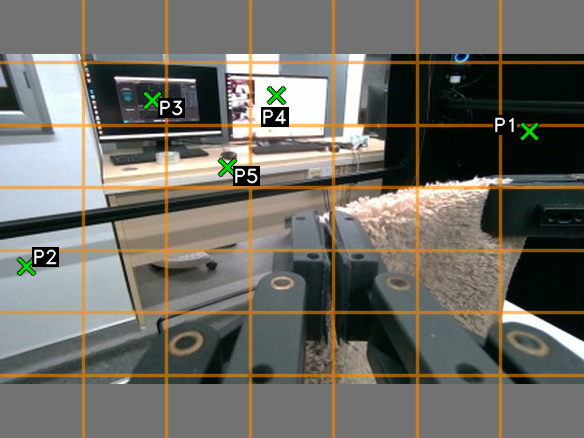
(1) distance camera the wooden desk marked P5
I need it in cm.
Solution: 135
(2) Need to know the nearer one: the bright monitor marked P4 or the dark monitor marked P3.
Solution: dark monitor
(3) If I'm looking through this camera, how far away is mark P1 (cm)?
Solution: 120
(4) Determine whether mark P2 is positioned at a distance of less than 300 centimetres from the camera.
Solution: Yes
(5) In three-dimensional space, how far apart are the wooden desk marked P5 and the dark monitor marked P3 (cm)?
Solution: 54
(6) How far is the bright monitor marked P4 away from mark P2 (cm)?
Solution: 137
